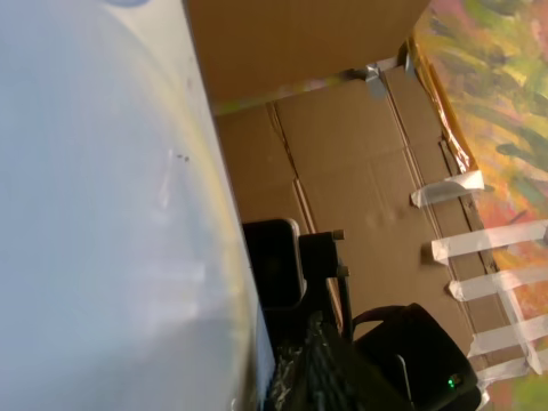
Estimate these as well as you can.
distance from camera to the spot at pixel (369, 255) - 94.4 centimetres
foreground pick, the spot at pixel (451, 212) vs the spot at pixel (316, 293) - the spot at pixel (316, 293)
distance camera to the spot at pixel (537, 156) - 102.6 centimetres
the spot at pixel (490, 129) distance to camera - 101.7 centimetres
